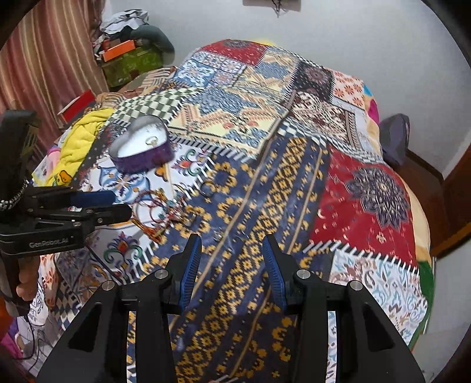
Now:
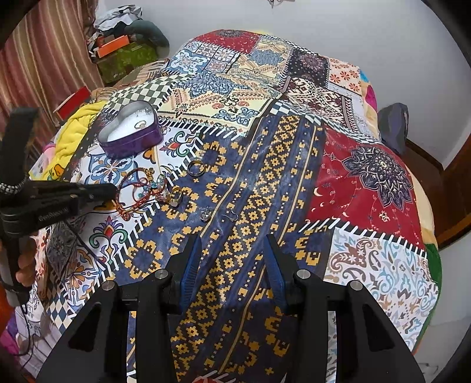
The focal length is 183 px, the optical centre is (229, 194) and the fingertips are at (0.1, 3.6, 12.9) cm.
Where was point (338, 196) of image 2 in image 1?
[340, 219]
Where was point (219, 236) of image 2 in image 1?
[230, 254]
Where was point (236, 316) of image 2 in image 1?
[246, 327]
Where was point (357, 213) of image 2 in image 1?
[356, 235]
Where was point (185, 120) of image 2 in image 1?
[196, 138]
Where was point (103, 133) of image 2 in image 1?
[113, 147]
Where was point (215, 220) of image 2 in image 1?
[227, 239]
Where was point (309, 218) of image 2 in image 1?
[312, 238]
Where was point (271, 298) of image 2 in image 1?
[278, 311]
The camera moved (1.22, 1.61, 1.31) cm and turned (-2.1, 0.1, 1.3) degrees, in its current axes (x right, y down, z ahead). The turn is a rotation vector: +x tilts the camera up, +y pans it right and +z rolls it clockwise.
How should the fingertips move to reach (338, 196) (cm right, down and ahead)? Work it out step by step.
Same point in image 1: (340, 219)
Lens distortion: too large to triangulate
Estimated depth ≈ 16.0 cm
Right of the camera ≈ 11.0 cm
Down from the camera ≈ 0.2 cm
Offset = (right, down, depth) - fingertips = (11.0, 0.2, 16.0) - (0.1, 3.6, 12.9) = (10.9, -3.4, 3.1) cm
Between the fingers? no
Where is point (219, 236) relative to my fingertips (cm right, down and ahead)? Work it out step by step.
Same point in image 1: (230, 254)
Lens distortion: too large to triangulate
Estimated depth ≈ 16.9 cm
Right of the camera = (x - centre x) * depth / focal length = (219 - 229) * 16.9 / 183 = -0.9 cm
Down from the camera = (y - centre y) * depth / focal length = (236 - 194) * 16.9 / 183 = 3.9 cm
Offset = (right, down, depth) - fingertips = (-0.9, 3.9, 16.9) - (0.1, 3.6, 12.9) = (-1.0, 0.3, 4.0) cm
Between the fingers? no
